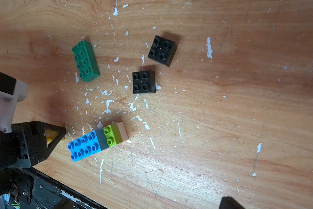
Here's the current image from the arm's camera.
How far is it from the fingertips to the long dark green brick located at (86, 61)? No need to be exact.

The fingertips are 26 cm from the long dark green brick located at (86, 61).

